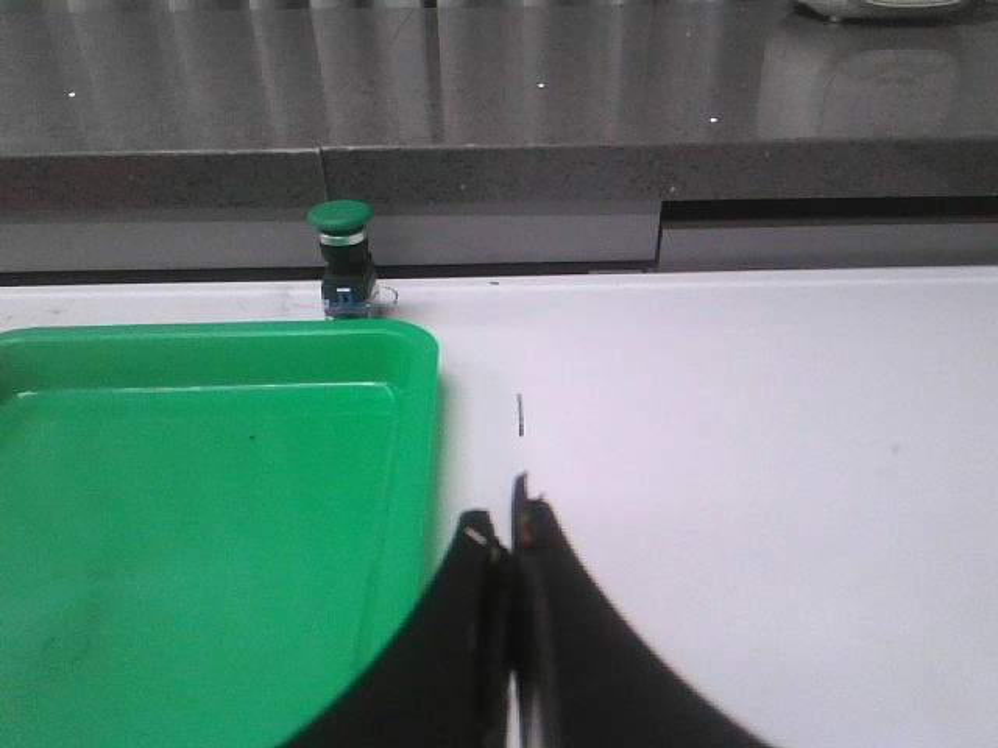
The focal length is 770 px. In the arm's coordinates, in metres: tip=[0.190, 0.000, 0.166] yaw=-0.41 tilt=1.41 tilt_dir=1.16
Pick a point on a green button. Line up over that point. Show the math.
Green button: pixel (337, 217)
Spot straight below the gripper: below the picture
Error right in the picture ≈ -0.098 m
Error up in the picture ≈ 0.343 m
Picture right, in the arm's axes = (cos(yaw), sin(yaw)) = (cos(-0.41), sin(-0.41)) = (0.917, -0.399)
Picture up, in the arm's axes = (-sin(yaw), cos(yaw)) = (0.399, 0.917)
Move = error right · picture right + error up · picture up = -0.098 · (0.917, -0.399) + 0.343 · (0.399, 0.917) = (0.047, 0.354) m
New position = tip + move = (0.190, 0.000) + (0.047, 0.354) = (0.237, 0.354) m
Distance to move = √(0.047² + 0.354²) = 0.357 m
Lined up before moving (within 0.02 m)? 0.357 ≥ 0.02, so no
